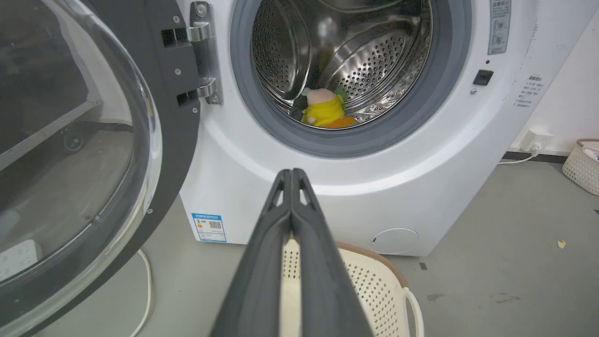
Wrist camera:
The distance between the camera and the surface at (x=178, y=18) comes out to 10.1 inches.
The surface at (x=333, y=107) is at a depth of 22.4 inches.
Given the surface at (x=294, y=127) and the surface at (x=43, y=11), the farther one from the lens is the surface at (x=294, y=127).
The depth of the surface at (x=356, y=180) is 18.1 inches.
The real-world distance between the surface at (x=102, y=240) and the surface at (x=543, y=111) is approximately 55.5 inches.
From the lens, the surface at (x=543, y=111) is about 34.7 inches away.
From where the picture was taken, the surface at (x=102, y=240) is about 8.9 inches away.
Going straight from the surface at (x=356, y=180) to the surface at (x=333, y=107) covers 8.1 inches.
